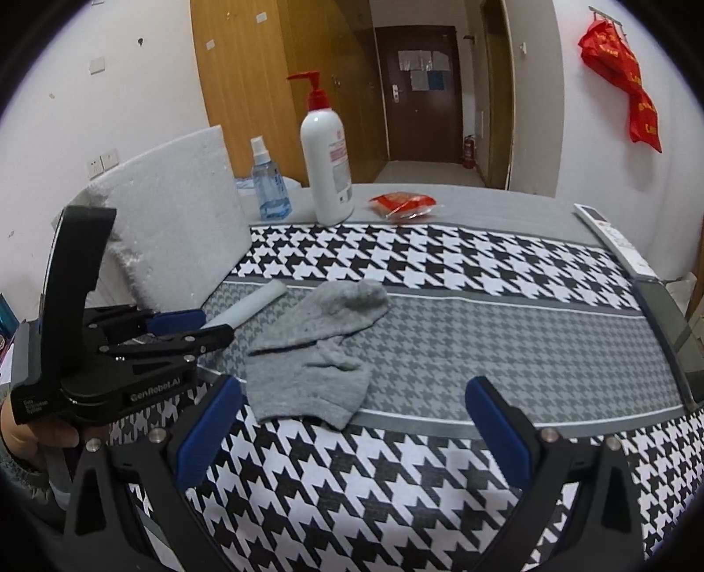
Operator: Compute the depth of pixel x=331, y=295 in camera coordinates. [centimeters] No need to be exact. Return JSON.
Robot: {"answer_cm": 20}
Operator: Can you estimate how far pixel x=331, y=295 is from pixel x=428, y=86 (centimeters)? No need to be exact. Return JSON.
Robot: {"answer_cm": 373}
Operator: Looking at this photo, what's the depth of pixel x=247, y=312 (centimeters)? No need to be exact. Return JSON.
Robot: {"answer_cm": 22}
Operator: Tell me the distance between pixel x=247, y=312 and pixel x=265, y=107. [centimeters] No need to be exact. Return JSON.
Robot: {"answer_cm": 139}
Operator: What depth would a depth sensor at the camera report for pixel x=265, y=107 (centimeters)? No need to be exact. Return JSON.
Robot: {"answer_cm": 109}
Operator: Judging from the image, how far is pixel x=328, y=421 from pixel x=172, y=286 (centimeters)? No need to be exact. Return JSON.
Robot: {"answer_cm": 17}
